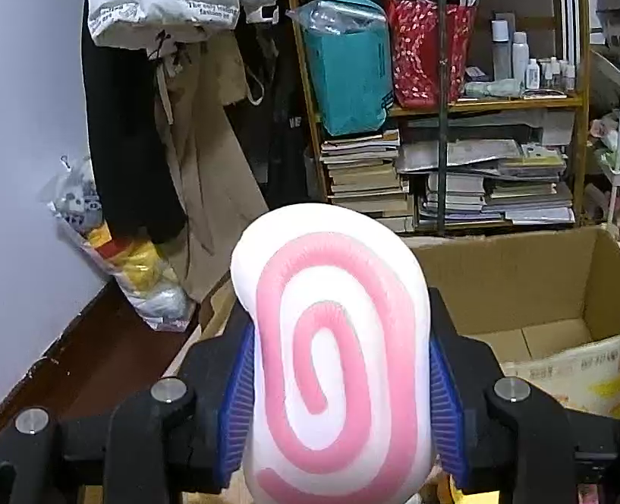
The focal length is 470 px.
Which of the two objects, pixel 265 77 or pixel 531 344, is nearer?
pixel 531 344

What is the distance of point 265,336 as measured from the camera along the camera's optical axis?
0.106 meters

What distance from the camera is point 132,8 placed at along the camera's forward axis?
2.012 feet

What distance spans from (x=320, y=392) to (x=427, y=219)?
112.7 centimetres

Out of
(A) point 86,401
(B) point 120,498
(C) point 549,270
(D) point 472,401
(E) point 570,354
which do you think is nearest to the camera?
(B) point 120,498

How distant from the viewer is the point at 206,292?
122.8 cm

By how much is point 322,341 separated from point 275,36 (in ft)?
3.947

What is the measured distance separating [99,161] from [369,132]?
63.7 cm

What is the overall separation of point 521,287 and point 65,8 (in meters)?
1.211

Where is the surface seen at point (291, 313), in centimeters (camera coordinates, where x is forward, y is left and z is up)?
(10.5, 0.4, -1.4)

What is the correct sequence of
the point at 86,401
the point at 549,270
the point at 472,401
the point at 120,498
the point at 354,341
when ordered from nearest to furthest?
the point at 120,498, the point at 472,401, the point at 354,341, the point at 549,270, the point at 86,401

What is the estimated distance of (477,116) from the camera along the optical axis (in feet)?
3.531

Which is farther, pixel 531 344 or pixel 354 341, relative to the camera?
pixel 531 344

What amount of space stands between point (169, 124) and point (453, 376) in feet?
3.288

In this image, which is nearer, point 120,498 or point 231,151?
point 120,498

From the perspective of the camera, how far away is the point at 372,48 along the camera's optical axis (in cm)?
94.3

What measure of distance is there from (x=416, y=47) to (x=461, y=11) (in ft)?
0.445

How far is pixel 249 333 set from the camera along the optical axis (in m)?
0.104

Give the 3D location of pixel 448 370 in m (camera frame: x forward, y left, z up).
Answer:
(0.087, -0.027, -0.024)

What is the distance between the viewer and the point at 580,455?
64mm

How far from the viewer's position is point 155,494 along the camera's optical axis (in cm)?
5.7

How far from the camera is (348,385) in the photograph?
0.323 feet

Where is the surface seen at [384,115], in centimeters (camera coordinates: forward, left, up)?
(105.5, -17.4, 31.8)
